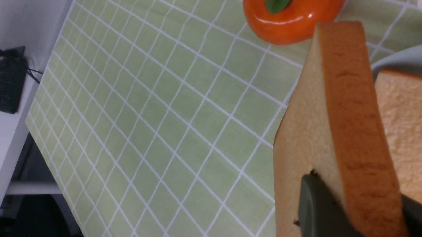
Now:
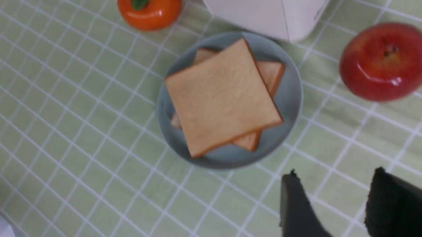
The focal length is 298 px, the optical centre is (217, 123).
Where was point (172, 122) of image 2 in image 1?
hidden
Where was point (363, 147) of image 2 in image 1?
out of view
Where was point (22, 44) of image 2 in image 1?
[131, 67]
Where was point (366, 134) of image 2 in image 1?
out of view
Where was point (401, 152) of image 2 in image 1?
out of view
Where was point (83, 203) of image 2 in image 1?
out of view
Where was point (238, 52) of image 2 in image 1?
out of view
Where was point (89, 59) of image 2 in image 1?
[201, 86]
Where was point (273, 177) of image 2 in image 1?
out of view
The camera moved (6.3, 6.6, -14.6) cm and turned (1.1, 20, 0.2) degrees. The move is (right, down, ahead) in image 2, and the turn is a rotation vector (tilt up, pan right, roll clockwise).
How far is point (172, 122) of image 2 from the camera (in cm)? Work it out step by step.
Same point in image 1: hidden, so can't triangulate
Depth by eye ≈ 39.6 cm
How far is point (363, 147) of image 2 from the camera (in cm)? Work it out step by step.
Same point in image 1: out of view, so can't triangulate
Depth by eye ≈ 32.6 cm
